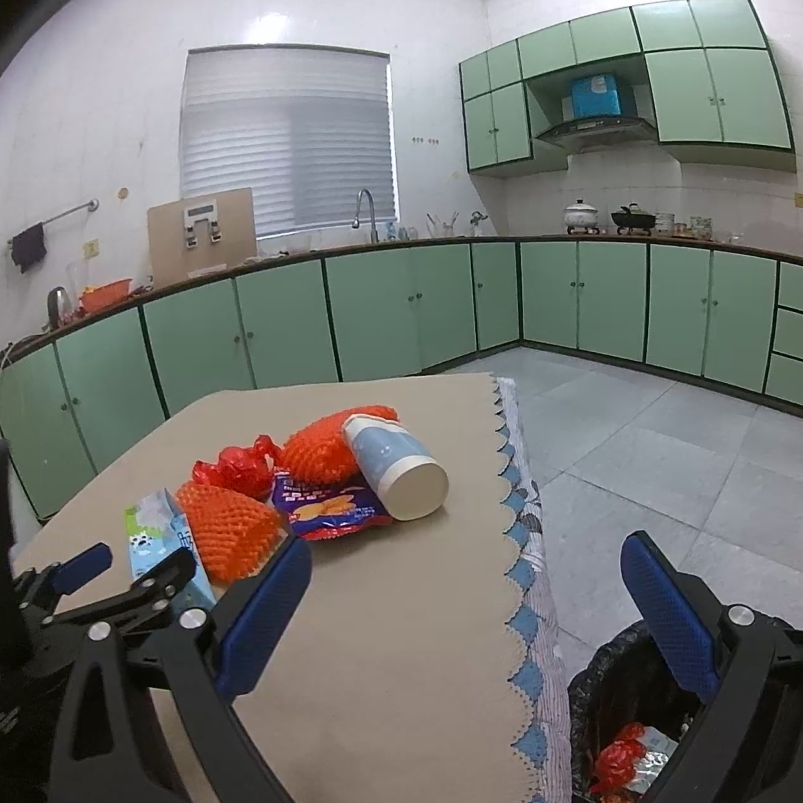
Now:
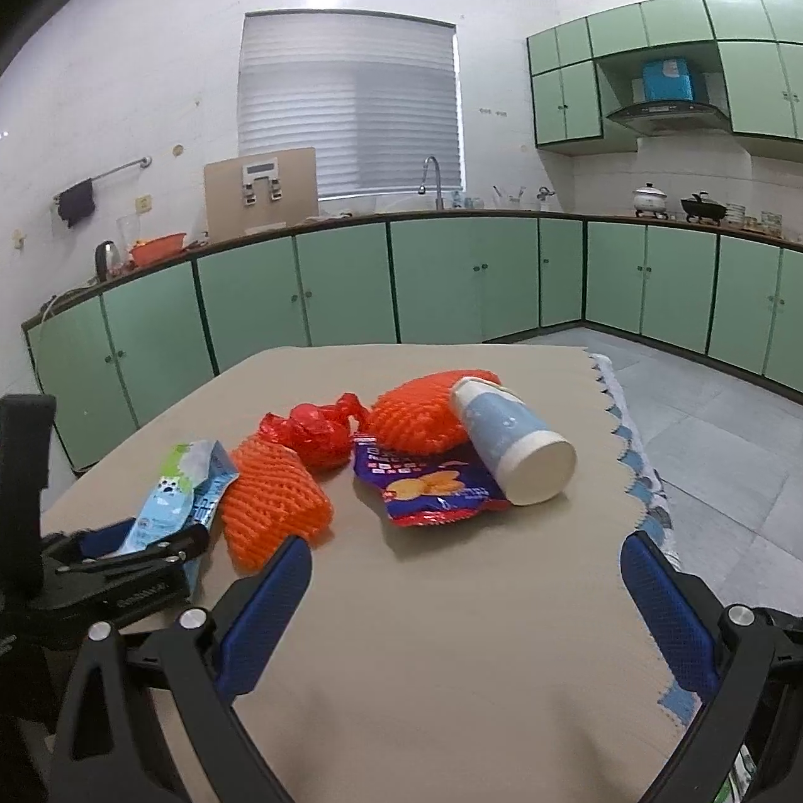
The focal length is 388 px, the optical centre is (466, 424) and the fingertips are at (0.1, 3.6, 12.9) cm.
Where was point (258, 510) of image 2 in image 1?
[221, 532]
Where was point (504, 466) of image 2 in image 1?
[382, 487]
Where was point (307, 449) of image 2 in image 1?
[238, 483]
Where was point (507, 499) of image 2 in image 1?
[390, 515]
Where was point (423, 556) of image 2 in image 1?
[326, 565]
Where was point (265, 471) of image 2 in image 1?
[209, 506]
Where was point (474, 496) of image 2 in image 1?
[362, 514]
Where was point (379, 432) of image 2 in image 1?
[291, 466]
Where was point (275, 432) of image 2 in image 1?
[206, 475]
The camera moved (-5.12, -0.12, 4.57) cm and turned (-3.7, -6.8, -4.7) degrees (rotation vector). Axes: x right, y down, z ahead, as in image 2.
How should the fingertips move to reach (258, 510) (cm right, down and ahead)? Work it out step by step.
Same point in image 1: (221, 532)
Lens distortion: too large to triangulate
Depth: about 20.6 cm
Right of the camera: about -12.6 cm
Down from the camera: about 5.2 cm
From the fingertips = (right, down, depth) - fingertips = (-12.6, 5.2, 20.6) - (0.1, 3.6, 12.9) = (-12.7, 1.6, 7.7) cm
If I closed now, would that point be between the fingertips? no
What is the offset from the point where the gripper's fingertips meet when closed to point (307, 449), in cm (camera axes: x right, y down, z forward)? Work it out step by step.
Same point in image 1: (238, 483)
Lens distortion: too large to triangulate
Depth: about 26.5 cm
Right of the camera: about -11.6 cm
Down from the camera: about 1.8 cm
From the fingertips = (right, down, depth) - fingertips = (-11.6, 1.8, 26.5) - (0.1, 3.6, 12.9) = (-11.7, -1.8, 13.6) cm
If I closed now, would that point be between the fingertips? no
